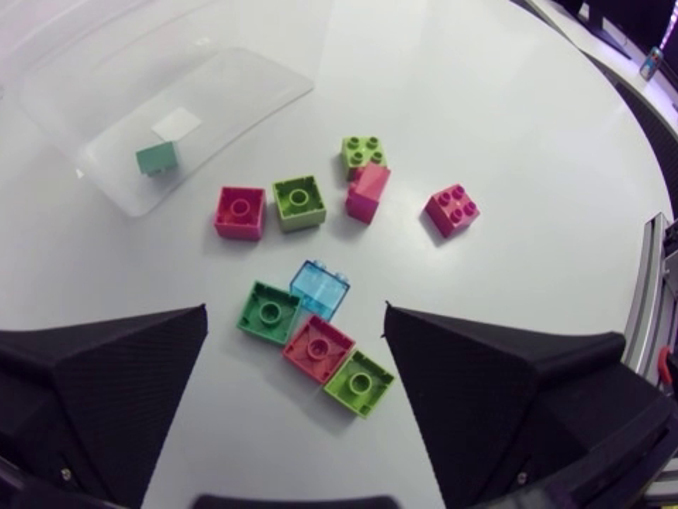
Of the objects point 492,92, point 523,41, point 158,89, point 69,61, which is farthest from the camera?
point 523,41

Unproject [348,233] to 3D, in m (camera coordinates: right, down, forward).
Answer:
(0.007, -0.015, 0.239)

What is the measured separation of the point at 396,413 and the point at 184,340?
0.159 m

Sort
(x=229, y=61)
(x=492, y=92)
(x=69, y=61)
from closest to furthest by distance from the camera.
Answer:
(x=69, y=61) < (x=229, y=61) < (x=492, y=92)

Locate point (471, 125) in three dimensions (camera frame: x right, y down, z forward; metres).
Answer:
(0.148, -0.136, 0.308)

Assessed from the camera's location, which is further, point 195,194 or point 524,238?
point 524,238

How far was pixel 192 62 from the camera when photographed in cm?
29.0

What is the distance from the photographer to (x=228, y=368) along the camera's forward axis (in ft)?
0.625

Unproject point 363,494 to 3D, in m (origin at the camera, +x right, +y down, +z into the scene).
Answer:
(0.022, 0.158, 0.168)

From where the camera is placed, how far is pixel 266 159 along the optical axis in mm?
257

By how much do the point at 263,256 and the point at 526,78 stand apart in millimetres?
471

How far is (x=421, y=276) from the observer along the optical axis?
23.3cm

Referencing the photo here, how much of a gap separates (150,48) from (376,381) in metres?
0.361

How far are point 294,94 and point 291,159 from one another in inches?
3.40

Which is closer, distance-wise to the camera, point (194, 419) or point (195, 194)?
point (194, 419)

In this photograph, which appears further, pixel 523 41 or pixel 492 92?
pixel 523 41

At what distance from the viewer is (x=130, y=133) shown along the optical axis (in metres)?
0.253

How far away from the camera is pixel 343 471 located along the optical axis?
174 millimetres

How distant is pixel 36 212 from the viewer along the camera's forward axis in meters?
0.207

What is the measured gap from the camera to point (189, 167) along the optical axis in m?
0.244

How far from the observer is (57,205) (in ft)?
0.699

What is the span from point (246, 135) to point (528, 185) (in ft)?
0.936

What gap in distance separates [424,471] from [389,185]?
0.221m
